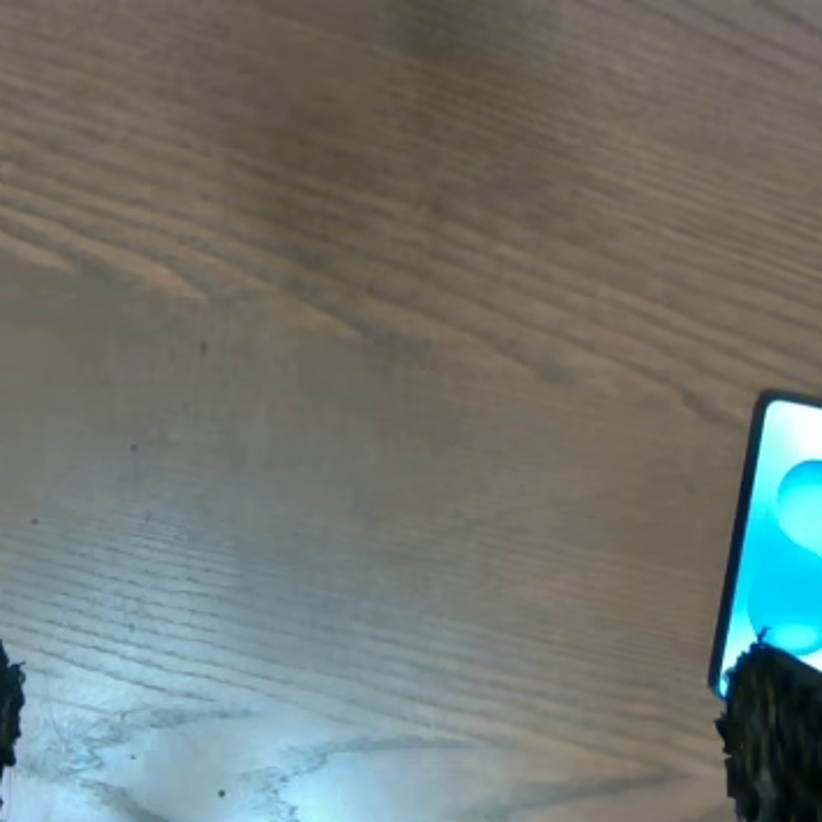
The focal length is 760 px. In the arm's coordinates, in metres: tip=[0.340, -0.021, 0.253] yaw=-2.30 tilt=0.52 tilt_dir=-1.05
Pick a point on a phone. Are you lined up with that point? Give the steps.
Phone: at (818, 441)
Spot straight below the gripper: (275, 506)
Error right in the image ~ 0.277 m
Error up in the image ~ 0.033 m
Image right, in the arm's axes = (cos(yaw), sin(yaw)) = (cos(-2.30), sin(-2.30)) = (-0.666, -0.746)
Image up, in the arm's axes = (-sin(yaw), cos(yaw)) = (0.746, -0.666)
Move = error right * image right + error up * image up = 0.277 * (-0.666, -0.746) + 0.033 * (0.746, -0.666) = (-0.160, -0.229) m
Target = tip + move = (0.340, -0.021) + (-0.160, -0.229) = (0.180, -0.250) m
Distance to move = sqrt((-0.160)**2 + (-0.229)**2) = 0.279 m
Lined up (within 0.02 m)? 0.279 >= 0.02, so no
